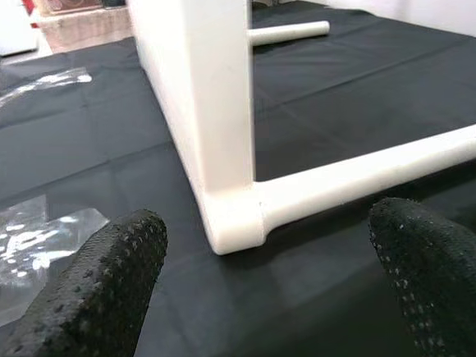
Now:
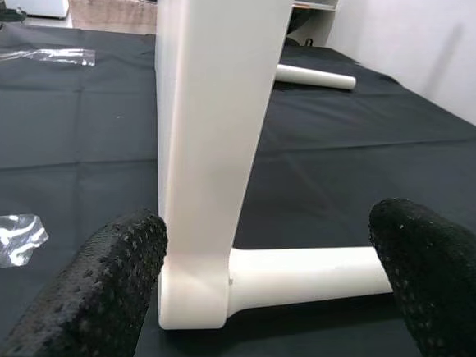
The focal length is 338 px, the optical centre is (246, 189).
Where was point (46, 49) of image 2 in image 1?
[43, 78]
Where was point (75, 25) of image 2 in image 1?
[55, 51]
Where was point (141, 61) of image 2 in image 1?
[129, 64]
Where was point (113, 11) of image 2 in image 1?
[84, 27]
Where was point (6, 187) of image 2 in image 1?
[61, 194]
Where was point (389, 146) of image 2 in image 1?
[373, 74]
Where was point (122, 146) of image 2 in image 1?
[139, 138]
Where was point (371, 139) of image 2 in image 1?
[355, 72]
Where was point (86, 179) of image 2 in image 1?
[120, 171]
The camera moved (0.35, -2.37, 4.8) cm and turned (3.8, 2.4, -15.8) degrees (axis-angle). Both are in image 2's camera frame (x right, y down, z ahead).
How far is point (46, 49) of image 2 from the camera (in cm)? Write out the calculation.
Match in image 1: (43, 78)
Lens distortion: small
Without the rotation = (43, 78) rotated by (-3.8, -2.4, 15.8) degrees = (64, 47)
Shift in x = 64 − 46 = 18 px
Pixels from centre = 64 − 246 = -182 px
Depth = (focal length × move right − pixels from centre × move ahead) ÷ shift = (338 × 0.35 − (-182) × 4.8) ÷ 18 = (118.3 − (-873.6)) ÷ 18 = 991.9 ÷ 18 = 55.1 cm
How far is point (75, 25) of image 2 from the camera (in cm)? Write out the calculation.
Match in image 1: (55, 51)
Lens distortion: small
Without the rotation = (55, 51) rotated by (-3.8, -2.4, 15.8) degrees = (84, 26)
Shift in x = 84 − 75 = 9 px, too small to triangulate
Depth by eye ≈ 113.5 cm
